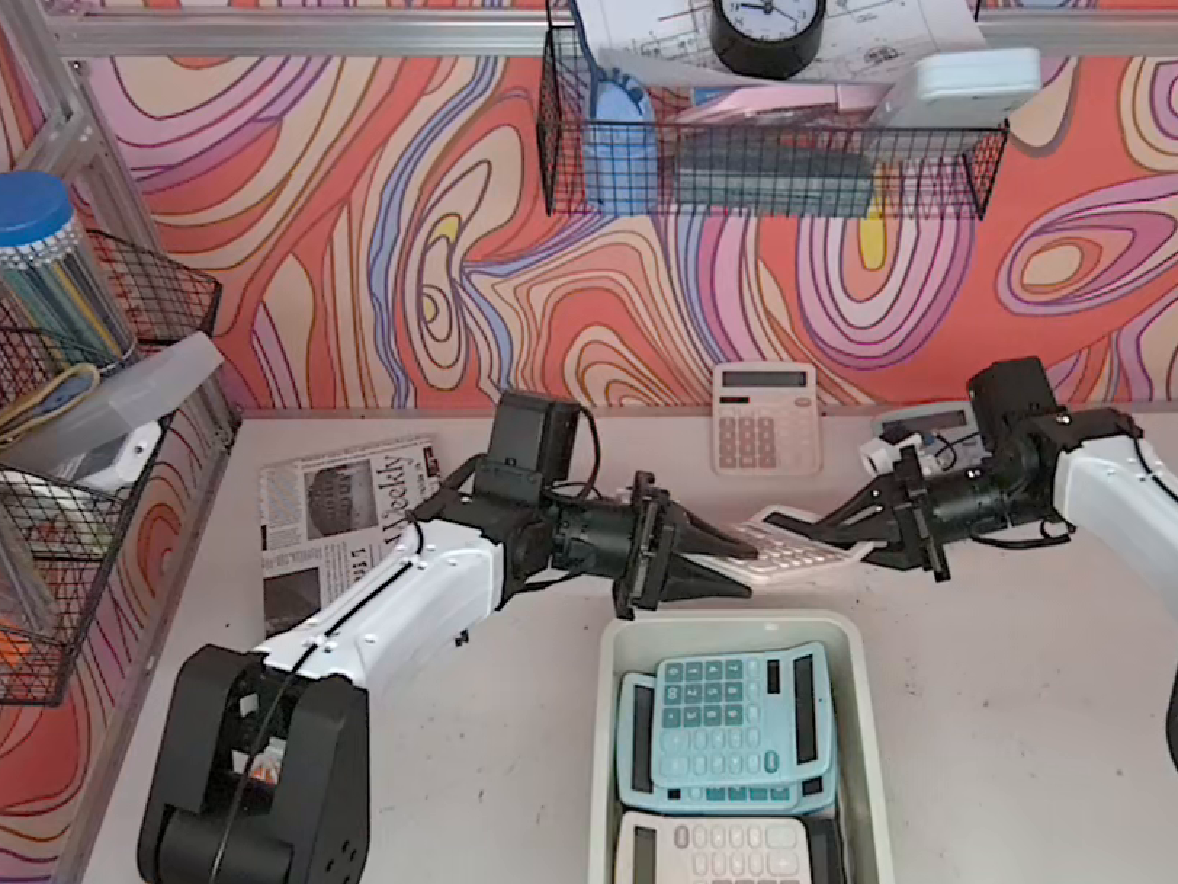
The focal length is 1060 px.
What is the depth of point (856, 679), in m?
0.86
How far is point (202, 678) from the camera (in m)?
0.51
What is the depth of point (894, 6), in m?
0.84
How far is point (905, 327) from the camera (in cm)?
118.9
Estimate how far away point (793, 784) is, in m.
0.84
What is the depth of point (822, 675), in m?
0.86
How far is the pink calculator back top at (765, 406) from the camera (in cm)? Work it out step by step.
Edge pixels: (711, 406), (819, 406)
Real span ≈ 12.4 cm
Apparent span = 819 - 711 = 108 px
Depth = focal length × real span / apparent span = 1060 × 12.4 / 108 = 121.7 cm
